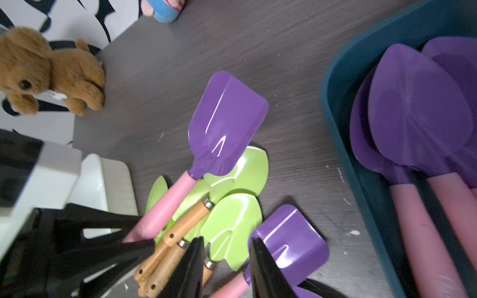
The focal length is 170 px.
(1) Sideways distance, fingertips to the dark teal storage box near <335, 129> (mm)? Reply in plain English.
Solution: Taken left-right from the claw, the dark teal storage box near <335, 129> is located 86mm to the right.
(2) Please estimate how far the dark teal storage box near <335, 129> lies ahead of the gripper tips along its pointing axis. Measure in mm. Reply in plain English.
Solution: For the fingertips to be even with the dark teal storage box near <335, 129>, the arm must advance 68mm.
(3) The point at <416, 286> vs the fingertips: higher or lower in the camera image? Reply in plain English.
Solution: The point at <416, 286> is lower in the camera image.
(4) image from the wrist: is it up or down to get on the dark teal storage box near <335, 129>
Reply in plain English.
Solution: Going by the hand-eye camera, the hand must shift toward the dark teal storage box near <335, 129> up.
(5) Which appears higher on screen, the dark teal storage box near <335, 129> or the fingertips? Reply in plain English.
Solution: In the image, the dark teal storage box near <335, 129> appears higher than the fingertips.
